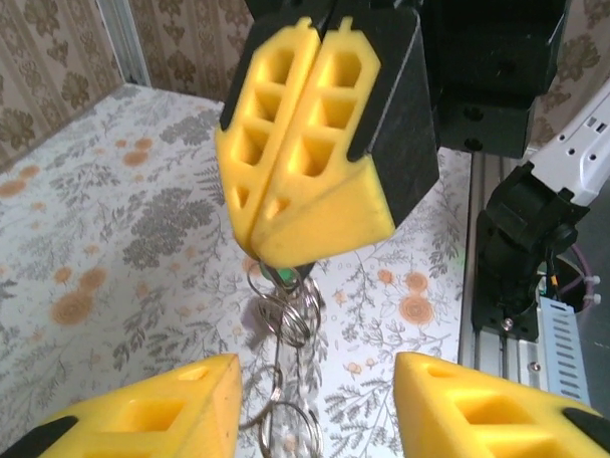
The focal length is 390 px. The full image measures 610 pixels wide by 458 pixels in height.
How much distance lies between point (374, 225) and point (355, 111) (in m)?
0.031

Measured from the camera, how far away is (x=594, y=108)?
35.8 centimetres

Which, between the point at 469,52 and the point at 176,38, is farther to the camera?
the point at 176,38

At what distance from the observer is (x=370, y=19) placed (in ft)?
0.320

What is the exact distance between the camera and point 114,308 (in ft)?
1.490

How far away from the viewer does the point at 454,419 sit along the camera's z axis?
0.062 metres

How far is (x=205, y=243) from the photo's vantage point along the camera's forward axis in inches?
20.66

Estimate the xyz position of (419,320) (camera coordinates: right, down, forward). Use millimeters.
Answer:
(133, 107, 452)

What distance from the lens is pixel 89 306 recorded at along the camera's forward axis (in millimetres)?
454

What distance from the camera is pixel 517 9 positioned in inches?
4.08

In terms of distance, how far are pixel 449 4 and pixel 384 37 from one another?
3.3 centimetres

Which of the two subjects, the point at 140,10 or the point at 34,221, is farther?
the point at 140,10

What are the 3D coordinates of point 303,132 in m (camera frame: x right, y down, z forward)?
(0.000, -0.025, 0.101)

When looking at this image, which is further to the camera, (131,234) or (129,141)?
(129,141)

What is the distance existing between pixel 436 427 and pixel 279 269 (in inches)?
2.45

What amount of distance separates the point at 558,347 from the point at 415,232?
0.215 meters

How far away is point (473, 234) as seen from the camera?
54.7 cm

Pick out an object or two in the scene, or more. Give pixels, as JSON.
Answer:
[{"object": "dangling keyring", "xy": [288, 322]}]
